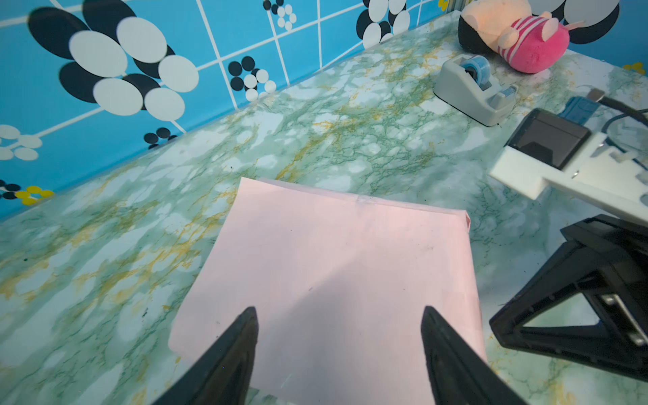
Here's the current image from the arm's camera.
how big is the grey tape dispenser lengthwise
12.0 cm.

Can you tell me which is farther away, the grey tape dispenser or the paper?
The grey tape dispenser.

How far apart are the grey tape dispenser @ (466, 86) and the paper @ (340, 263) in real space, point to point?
32.4 cm.

